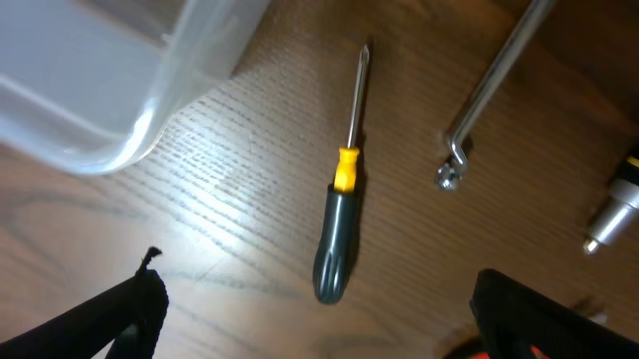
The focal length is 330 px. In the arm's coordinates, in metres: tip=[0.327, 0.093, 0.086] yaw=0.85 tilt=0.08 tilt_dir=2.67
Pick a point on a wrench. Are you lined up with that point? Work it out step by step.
Wrench: at (453, 169)
Going straight down, the gripper lands at: (321, 179)
Offset right in the picture ≈ 0.073 m
Offset up in the picture ≈ 0.009 m
Picture right, in the arm's axes = (cos(yaw), sin(yaw)) = (cos(0.85), sin(0.85)) = (0.660, 0.751)
Picture up, in the arm's axes = (-sin(yaw), cos(yaw)) = (-0.751, 0.660)
Move = offset right × picture right + offset up × picture up = 0.073 × (0.660, 0.751) + 0.009 × (-0.751, 0.660) = (0.041, 0.061) m
Target = tip + move = (0.327, 0.093) + (0.041, 0.061) = (0.368, 0.154) m
Distance to move = √(0.041² + 0.061²) = 0.073 m
Lined up (within 0.02 m)? 0.073 ≥ 0.02, so no
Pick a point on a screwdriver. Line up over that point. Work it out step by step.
Screwdriver: at (331, 268)
Going straight down, the gripper lands at: (321, 179)
Offset right in the picture ≈ 0.007 m
Offset up in the picture ≈ -0.049 m
Picture right, in the arm's axes = (cos(yaw), sin(yaw)) = (cos(0.85), sin(0.85)) = (0.660, 0.751)
Picture up, in the arm's axes = (-sin(yaw), cos(yaw)) = (-0.751, 0.660)
Move = offset right × picture right + offset up × picture up = 0.007 × (0.660, 0.751) + (-0.049) × (-0.751, 0.660) = (0.041, -0.027) m
Target = tip + move = (0.327, 0.093) + (0.041, -0.027) = (0.368, 0.066) m
Distance to move = √(0.041² + (-0.027)²) = 0.049 m
Lined up to begin with (within 0.02 m)? 0.049 ≥ 0.02, so no
